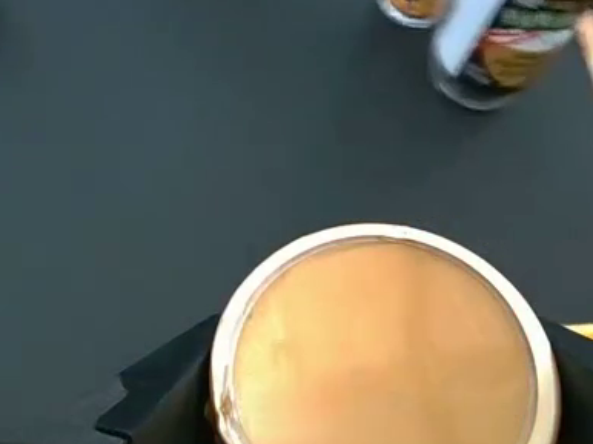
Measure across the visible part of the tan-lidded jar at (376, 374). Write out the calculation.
True span: about 5.8 cm
Edge pixels: (211, 374), (555, 374)
Span in the image = 555 - 211 = 344 px
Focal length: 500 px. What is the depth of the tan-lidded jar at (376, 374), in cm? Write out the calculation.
Depth = focal length * true span / span in the image = 500 * 5.8 / 344 = 8.4 cm
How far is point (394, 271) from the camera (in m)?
0.101
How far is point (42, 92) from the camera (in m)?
0.263
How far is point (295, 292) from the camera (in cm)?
9.8
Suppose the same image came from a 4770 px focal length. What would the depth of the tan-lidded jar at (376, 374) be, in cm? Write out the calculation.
Depth = focal length * true span / span in the image = 4770 * 5.8 / 344 = 80.4 cm
